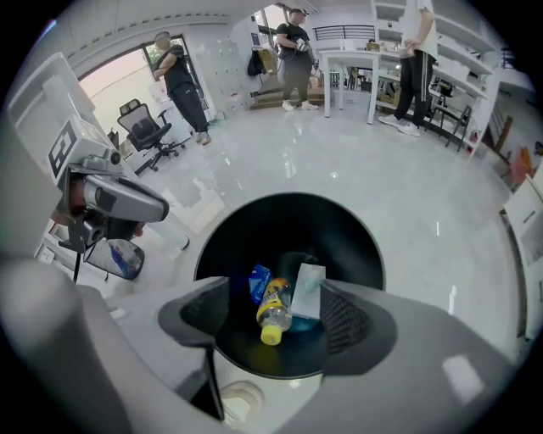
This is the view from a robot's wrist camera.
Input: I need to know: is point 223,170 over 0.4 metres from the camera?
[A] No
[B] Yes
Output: [B]
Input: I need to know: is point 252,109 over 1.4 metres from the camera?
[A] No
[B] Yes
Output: [B]
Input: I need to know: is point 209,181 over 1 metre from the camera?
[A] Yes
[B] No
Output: [B]
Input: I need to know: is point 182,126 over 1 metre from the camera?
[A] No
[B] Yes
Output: [B]
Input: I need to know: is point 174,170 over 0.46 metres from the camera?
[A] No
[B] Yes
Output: [B]
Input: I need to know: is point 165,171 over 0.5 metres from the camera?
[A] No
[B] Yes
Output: [B]
